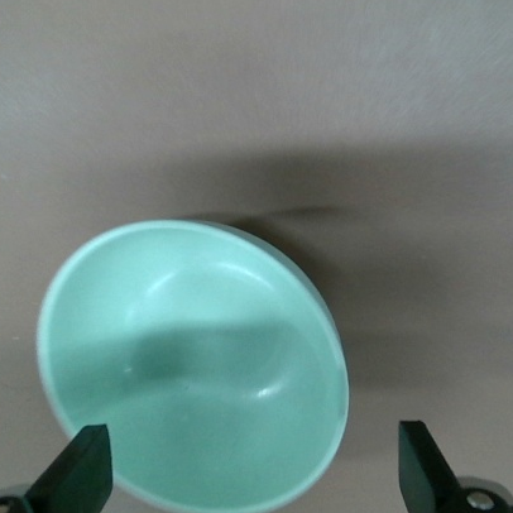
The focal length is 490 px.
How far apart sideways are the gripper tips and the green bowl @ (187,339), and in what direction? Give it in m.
left 0.038
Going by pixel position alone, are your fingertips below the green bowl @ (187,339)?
Yep.
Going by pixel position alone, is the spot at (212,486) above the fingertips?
Nope.
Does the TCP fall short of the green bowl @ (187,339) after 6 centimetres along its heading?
Yep.
